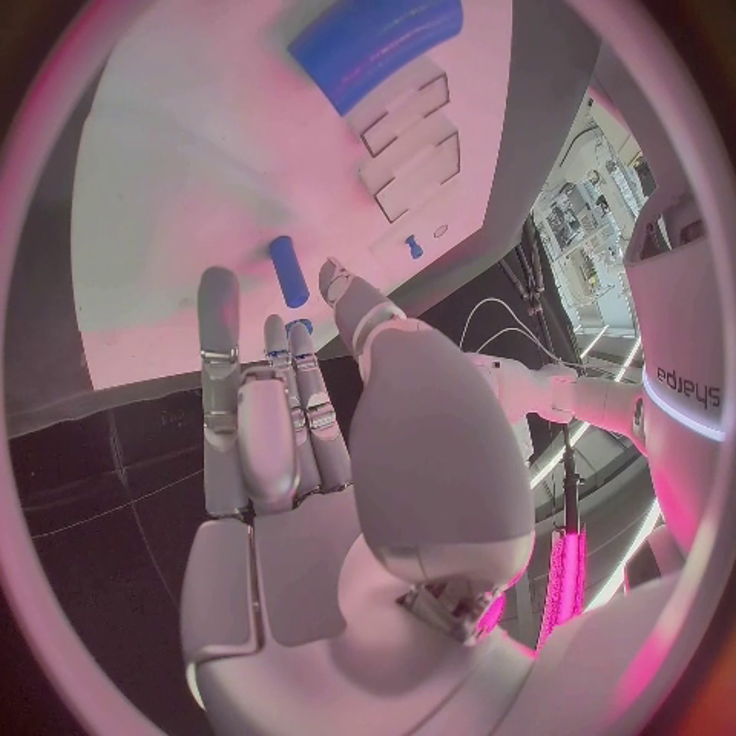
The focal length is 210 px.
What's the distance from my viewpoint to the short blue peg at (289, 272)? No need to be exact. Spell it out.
one hundred twenty-three millimetres
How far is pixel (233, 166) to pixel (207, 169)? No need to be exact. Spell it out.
thirteen millimetres
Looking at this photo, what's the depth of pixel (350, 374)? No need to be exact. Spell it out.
one thousand forty-four millimetres
